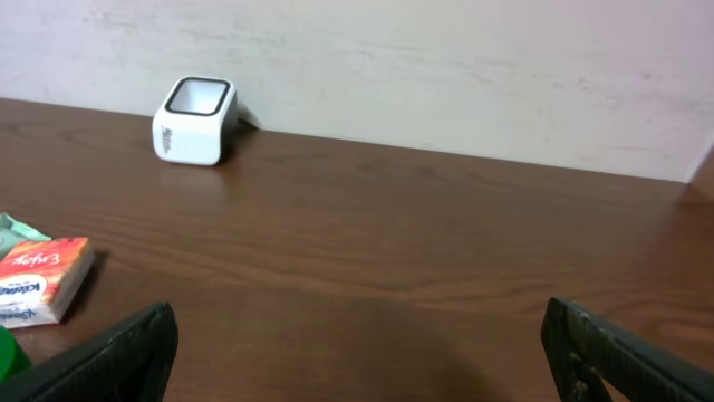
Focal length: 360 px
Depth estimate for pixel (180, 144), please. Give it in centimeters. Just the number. 47.1
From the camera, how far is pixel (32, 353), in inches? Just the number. 9.7
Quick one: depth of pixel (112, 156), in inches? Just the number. 19.2
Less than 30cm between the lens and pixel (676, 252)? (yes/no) no
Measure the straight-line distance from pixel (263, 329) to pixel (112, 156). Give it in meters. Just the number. 0.366
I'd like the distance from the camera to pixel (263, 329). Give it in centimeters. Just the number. 28.0
